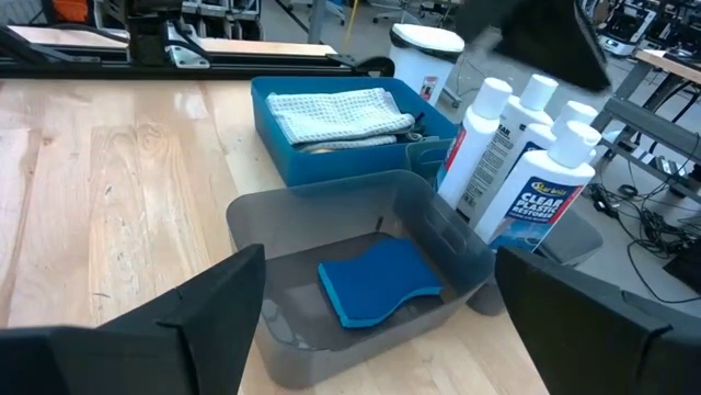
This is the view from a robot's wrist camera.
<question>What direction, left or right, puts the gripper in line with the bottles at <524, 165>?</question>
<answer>Looks like right.</answer>
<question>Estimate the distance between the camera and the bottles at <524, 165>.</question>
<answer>Depth: 0.291 meters.</answer>
